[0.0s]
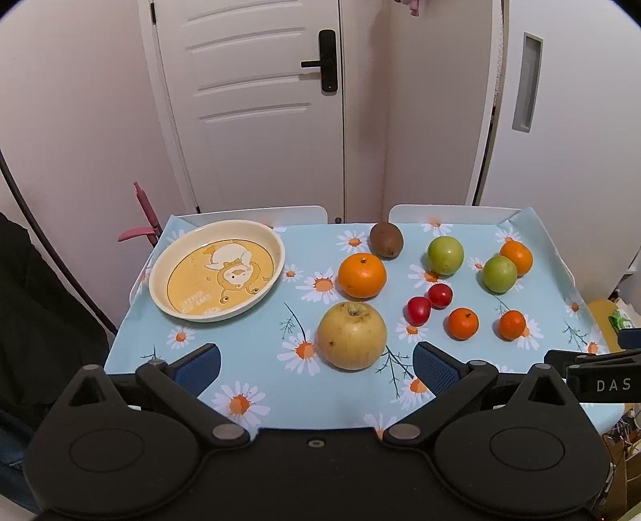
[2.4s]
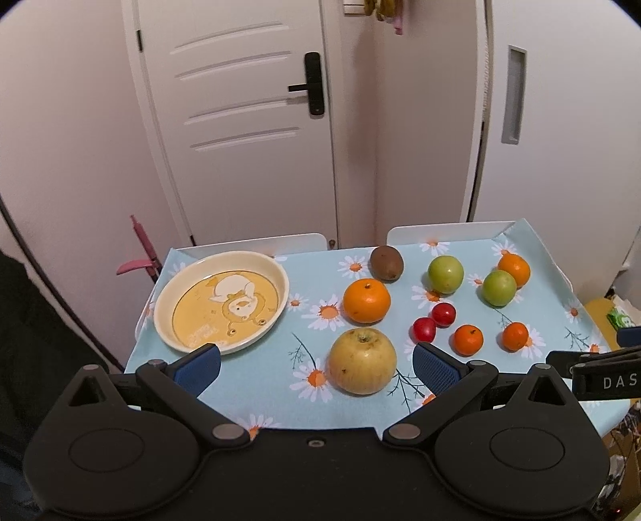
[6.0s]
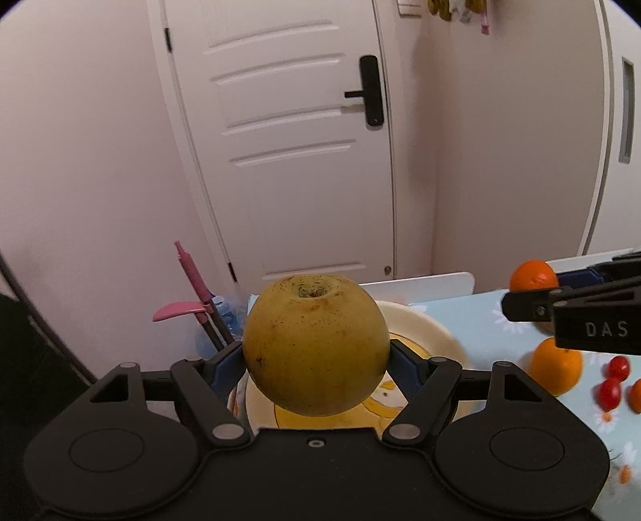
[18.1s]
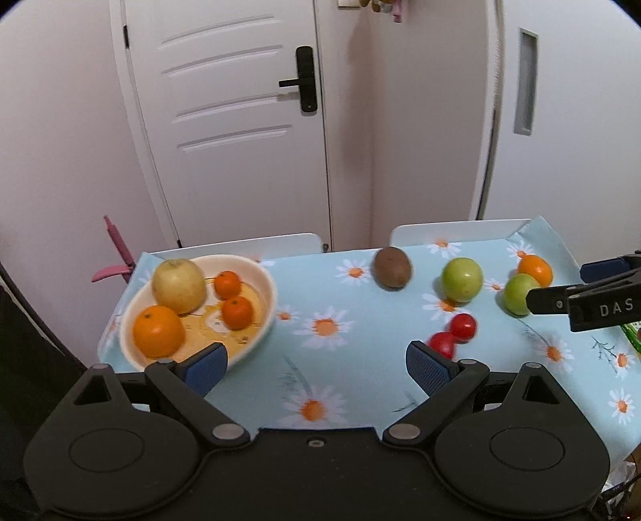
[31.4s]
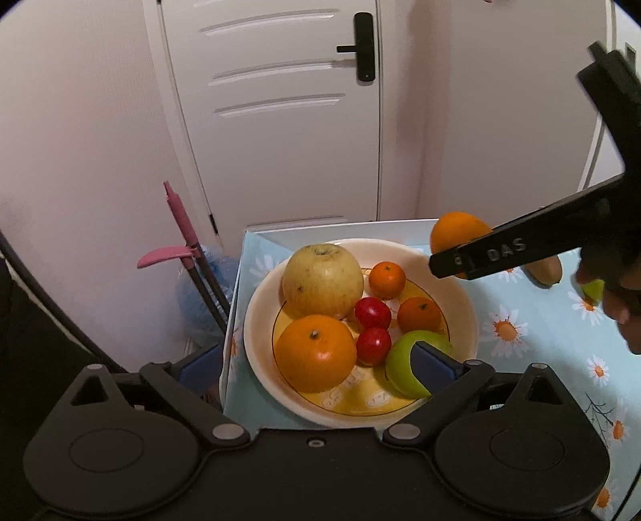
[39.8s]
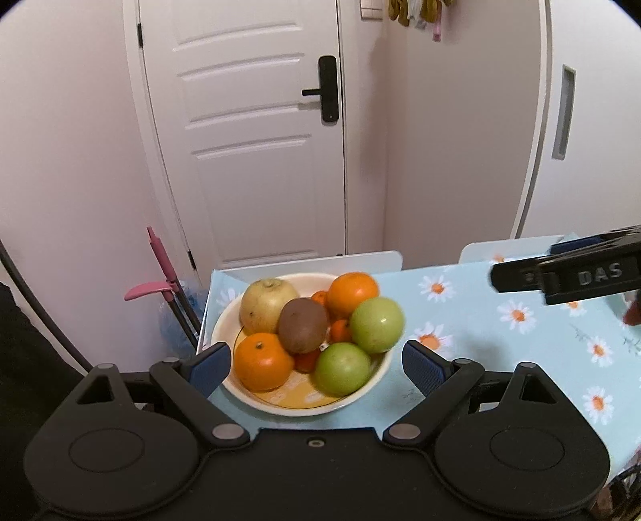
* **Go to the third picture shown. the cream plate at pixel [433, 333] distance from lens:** 11.1 inches
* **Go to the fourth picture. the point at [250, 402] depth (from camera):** 10.7 inches
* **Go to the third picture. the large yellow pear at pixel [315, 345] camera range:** 4.5 inches
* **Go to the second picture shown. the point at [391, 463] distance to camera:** 2.0 inches
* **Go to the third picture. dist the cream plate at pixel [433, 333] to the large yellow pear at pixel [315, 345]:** 8.1 inches
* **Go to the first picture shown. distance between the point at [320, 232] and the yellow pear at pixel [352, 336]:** 9.7 inches
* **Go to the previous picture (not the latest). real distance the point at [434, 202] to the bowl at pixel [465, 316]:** 39.2 inches
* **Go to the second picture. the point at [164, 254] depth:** 51.0 inches
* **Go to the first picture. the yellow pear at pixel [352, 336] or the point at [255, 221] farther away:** the point at [255, 221]
